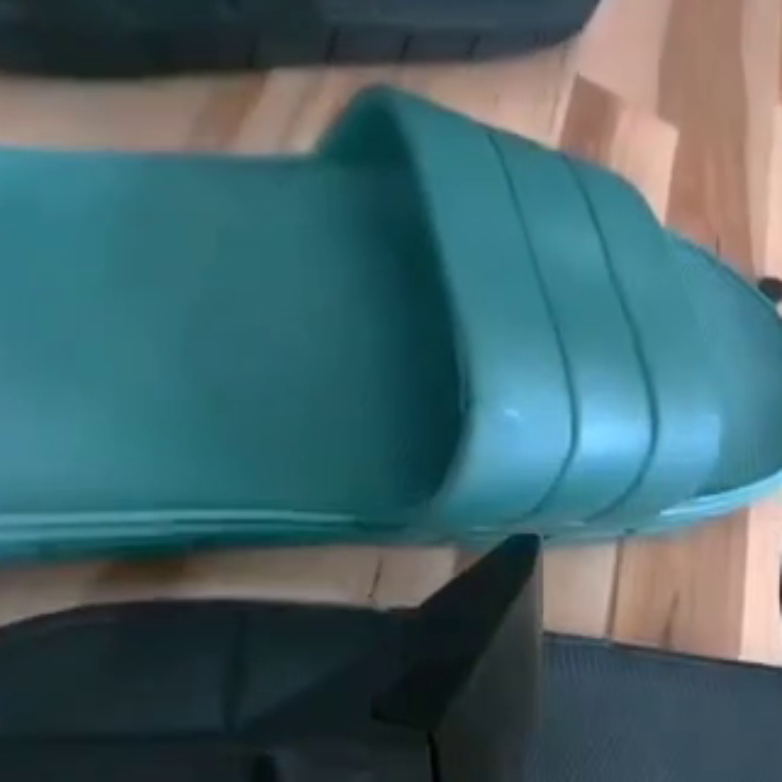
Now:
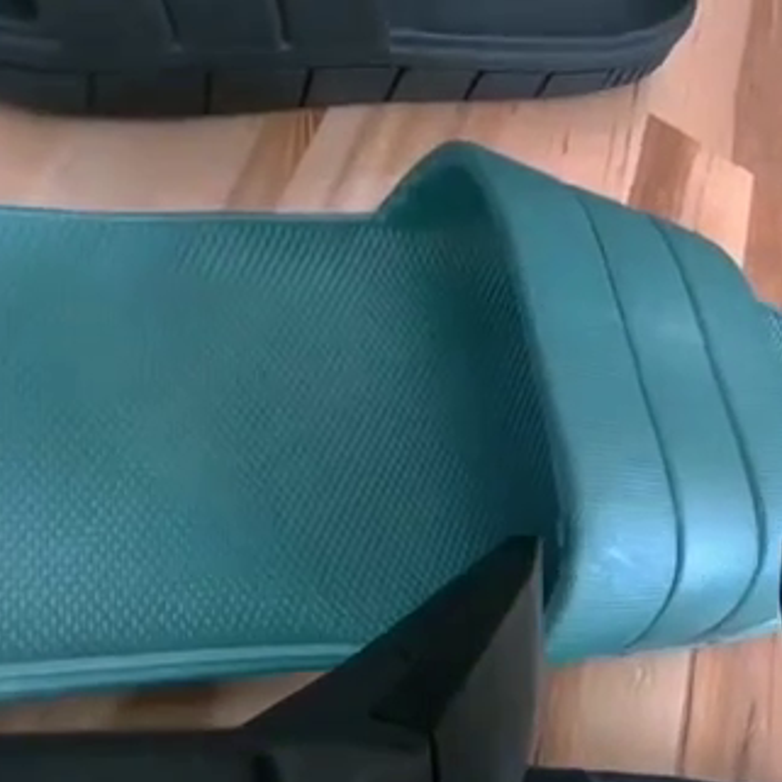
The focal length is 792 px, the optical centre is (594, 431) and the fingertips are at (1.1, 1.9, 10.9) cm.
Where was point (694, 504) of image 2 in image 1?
[589, 392]
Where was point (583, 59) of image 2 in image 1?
[509, 22]
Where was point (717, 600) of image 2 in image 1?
[611, 481]
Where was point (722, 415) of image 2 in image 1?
[620, 318]
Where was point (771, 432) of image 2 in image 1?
[668, 335]
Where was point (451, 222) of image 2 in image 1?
[378, 159]
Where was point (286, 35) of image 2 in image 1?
[229, 0]
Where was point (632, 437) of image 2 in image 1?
[530, 331]
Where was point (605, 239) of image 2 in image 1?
[512, 170]
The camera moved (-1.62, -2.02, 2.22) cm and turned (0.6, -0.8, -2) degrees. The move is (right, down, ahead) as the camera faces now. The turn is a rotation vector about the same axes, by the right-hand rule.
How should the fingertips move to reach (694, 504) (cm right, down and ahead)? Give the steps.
Same point in image 1: (589, 392)
Lens distortion: small
Without the rotation = (589, 392) rotated by (-0.6, 0.8, 2) degrees = (601, 400)
Parallax in y = 400 − 504 = -104 px
Pixels from centre = 400 − 431 = -31 px
Depth = (focal length × move down − pixels from centre × move ahead) / parallax = (792 × (-2.02) − (-31) × 2.22) / (-104) = (-1599.84 − (-68.82)) / (-104) = -1531.02 / (-104) = 14.7 cm
Right of the camera = (x − centre x) × depth / focal length = (694 − 594) × 14.7 / 792 = 1.9 cm
Down from the camera = (y − centre y) × depth / focal length = (504 − 431) × 14.7 / 792 = 1.4 cm
Offset = (right, down, depth) − fingertips = (1.9, 1.4, 14.7) − (1.1, 1.9, 10.9) = (0.8, -0.5, 3.8) cm
Between the fingers? no
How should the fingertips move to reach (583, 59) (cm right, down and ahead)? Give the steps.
Same point in image 1: (509, 22)
Lens distortion: small
Without the rotation = (509, 22) rotated by (-0.6, 0.8, 2) degrees = (535, 30)
Parallax in x = 535 − 583 = -48 px
Pixels from centre = 535 − 594 = -59 px
Depth = (focal length × move right − pixels from centre × move ahead) / parallax = (792 × (-1.62) − (-59) × 2.22) / (-48) = (-1283.04 − (-130.98)) / (-48) = -1152.06 / (-48) = 24.0 cm
Right of the camera = (x − centre x) × depth / focal length = (583 − 594) × 24.0 / 792 = -0.3 cm
Down from the camera = (y − centre y) × depth / focal length = (59 − 431) × 24.0 / 792 = -11.3 cm
Offset = (right, down, depth) − fingertips = (-0.3, -11.3, 24.0) − (1.1, 1.9, 10.9) = (-1.4, -13.2, 13.1) cm
Between the fingers? no
